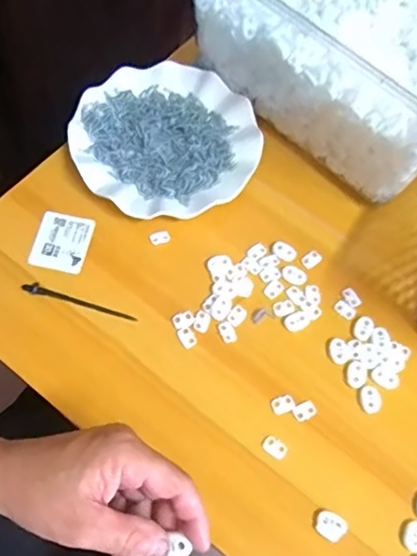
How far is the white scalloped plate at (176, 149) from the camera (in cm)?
55.1
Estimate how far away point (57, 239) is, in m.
0.518
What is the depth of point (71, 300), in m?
0.490
